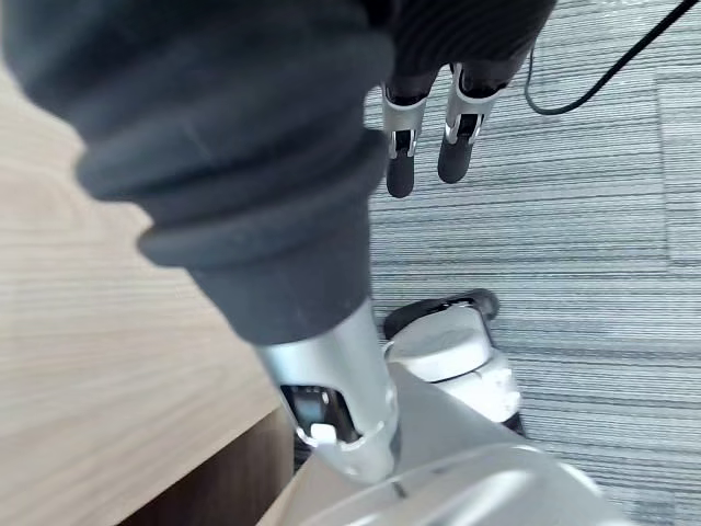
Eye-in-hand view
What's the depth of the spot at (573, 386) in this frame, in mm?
499 mm
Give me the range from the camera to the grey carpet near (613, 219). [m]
0.493 m
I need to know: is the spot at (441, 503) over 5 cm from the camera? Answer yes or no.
yes
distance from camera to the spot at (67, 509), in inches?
8.6 in
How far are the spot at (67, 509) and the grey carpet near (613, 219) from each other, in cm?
69.3 cm
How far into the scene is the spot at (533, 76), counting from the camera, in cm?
52.8 cm
